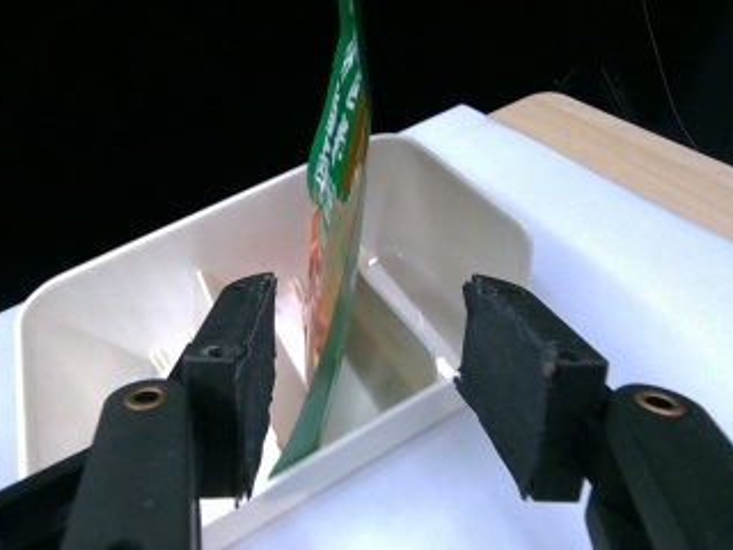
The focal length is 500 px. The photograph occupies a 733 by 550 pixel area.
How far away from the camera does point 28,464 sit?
0.590 ft

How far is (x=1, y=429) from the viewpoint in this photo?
30.1cm

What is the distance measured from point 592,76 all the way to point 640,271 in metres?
1.174

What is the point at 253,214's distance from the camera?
0.945 ft

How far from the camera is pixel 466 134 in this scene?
0.469 metres

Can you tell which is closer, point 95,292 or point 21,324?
point 21,324

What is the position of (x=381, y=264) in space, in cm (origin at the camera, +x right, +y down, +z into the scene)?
(1.0, -0.8, 36.0)

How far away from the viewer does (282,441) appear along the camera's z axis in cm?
26.9

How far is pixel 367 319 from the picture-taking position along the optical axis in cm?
29.6

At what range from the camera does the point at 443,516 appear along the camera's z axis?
23.7 cm

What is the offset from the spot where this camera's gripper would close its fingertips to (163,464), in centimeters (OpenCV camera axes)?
(-2.1, 1.5, -5.9)

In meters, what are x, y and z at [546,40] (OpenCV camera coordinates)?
(0.441, -0.581, 1.268)

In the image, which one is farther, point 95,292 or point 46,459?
point 95,292

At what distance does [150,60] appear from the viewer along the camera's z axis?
0.839 meters

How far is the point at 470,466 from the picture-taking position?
0.252 meters

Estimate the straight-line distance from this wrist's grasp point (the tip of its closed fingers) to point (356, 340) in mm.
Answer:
200

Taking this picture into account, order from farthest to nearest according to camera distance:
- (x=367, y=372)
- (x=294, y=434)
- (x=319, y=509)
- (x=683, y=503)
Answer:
(x=367, y=372), (x=319, y=509), (x=294, y=434), (x=683, y=503)

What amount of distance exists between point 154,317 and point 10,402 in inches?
5.06

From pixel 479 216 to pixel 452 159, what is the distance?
198 mm

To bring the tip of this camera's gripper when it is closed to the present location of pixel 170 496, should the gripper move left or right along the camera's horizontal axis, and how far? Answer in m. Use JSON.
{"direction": "left", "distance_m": 0.019}

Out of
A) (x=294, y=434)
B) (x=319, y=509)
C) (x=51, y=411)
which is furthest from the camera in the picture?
(x=319, y=509)

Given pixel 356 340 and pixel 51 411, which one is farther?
pixel 356 340

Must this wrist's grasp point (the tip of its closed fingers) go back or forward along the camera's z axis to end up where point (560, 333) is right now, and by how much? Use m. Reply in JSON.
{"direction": "back", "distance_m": 0.032}

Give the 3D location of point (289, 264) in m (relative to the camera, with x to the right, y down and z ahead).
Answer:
(-0.051, -0.007, 0.327)

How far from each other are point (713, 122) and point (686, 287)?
3.745ft

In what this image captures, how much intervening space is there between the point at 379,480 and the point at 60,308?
0.192 metres

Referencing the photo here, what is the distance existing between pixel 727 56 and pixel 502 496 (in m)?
1.271
